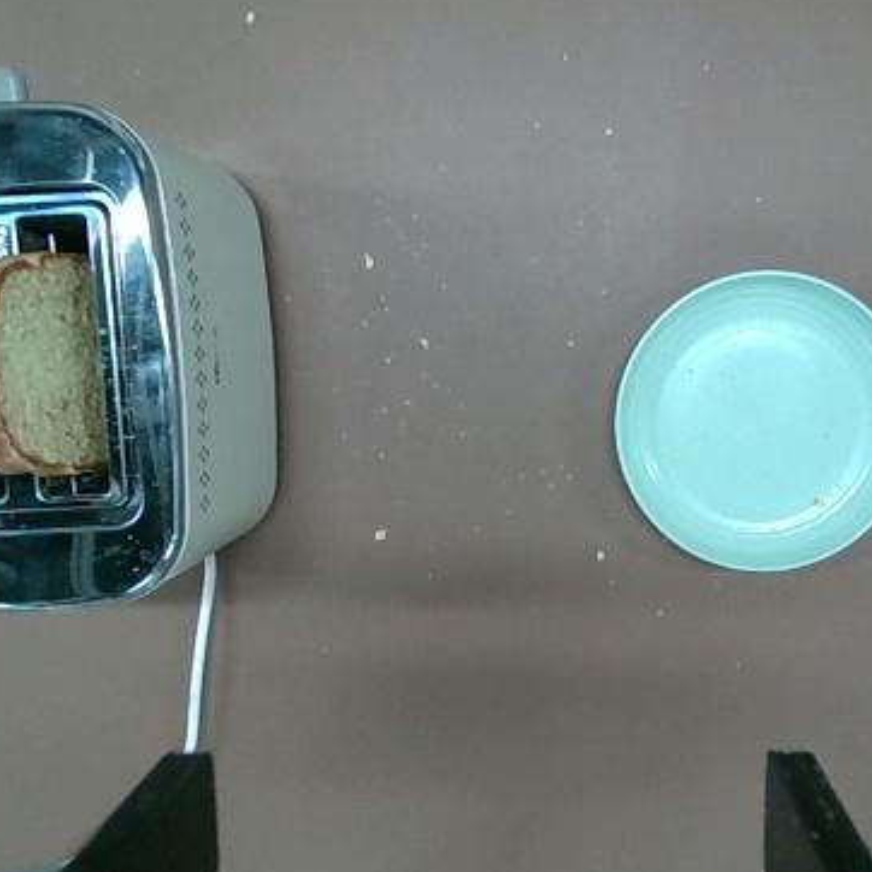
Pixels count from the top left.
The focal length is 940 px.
Is the toaster's pixel x-coordinate greater than half the image width?

no

Someone who gets it wrong says the toaster is on which side of the gripper in the camera view, left or right?

right

